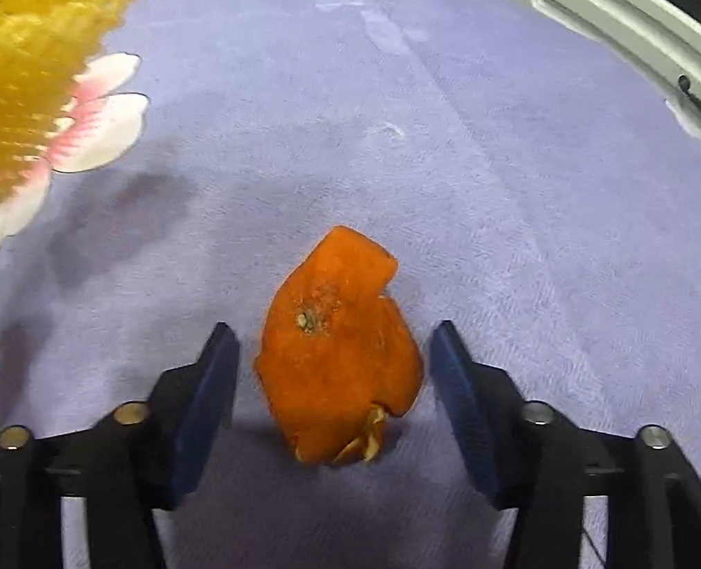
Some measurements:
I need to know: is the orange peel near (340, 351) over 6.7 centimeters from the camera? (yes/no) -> yes
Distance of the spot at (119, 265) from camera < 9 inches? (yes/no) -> yes
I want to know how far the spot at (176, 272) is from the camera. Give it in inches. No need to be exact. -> 5 inches
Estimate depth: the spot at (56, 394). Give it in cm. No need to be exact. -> 11 centimeters
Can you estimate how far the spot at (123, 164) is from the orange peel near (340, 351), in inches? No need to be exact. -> 5 inches
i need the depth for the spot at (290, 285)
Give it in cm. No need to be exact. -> 11 centimeters
